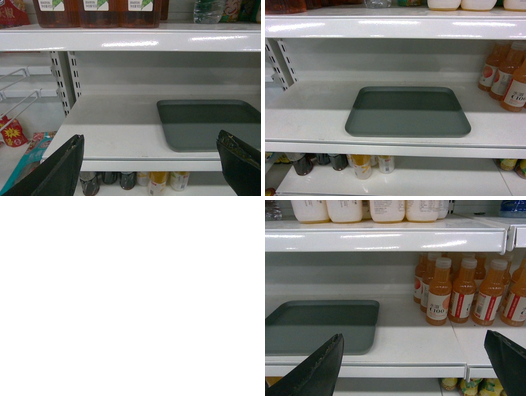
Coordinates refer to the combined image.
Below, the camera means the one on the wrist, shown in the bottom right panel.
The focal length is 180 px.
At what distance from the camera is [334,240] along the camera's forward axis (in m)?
0.255

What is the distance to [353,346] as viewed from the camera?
45.3cm

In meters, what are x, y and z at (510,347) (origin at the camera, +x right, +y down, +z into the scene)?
(0.055, 0.024, 0.083)

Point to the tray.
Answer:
[315, 326]

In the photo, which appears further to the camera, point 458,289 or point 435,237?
point 458,289

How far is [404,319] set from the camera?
562 mm

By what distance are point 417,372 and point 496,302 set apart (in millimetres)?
293

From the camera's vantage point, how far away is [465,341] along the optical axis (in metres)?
0.476

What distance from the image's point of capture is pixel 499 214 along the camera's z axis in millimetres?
431

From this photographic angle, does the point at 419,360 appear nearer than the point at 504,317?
Yes

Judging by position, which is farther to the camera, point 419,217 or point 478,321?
point 478,321

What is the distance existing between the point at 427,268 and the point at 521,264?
0.860ft

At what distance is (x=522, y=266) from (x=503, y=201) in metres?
0.190

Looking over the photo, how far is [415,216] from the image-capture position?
0.316m

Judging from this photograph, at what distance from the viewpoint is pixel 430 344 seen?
0.463 metres

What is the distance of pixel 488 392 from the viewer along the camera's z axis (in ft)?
1.882

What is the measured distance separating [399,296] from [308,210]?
425mm

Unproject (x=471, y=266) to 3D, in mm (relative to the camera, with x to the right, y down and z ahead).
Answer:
(201, -84, 463)
